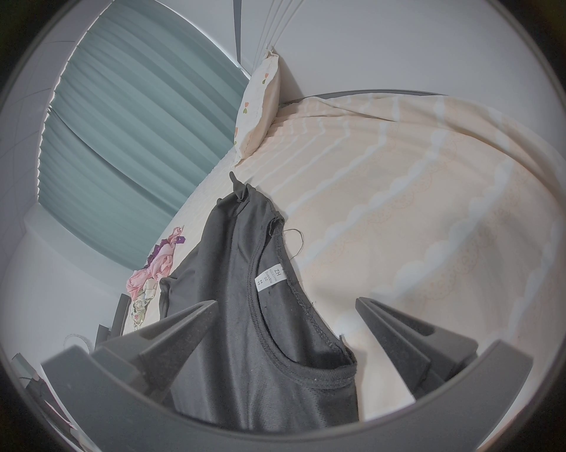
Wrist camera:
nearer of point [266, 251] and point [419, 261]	Point [419, 261].
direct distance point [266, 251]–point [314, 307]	4 inches.
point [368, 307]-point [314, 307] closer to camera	Point [368, 307].
